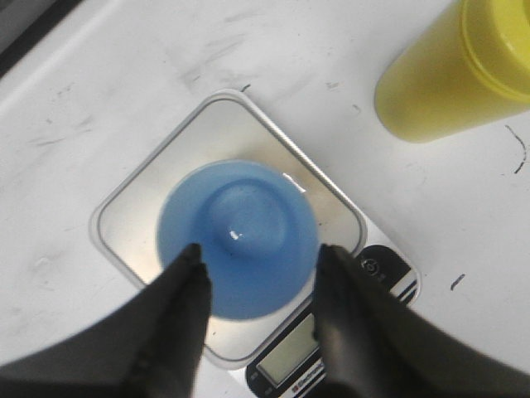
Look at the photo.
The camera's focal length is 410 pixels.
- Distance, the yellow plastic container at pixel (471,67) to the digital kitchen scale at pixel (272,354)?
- Approximately 8.4in
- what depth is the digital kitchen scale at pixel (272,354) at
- Approximately 11.0in
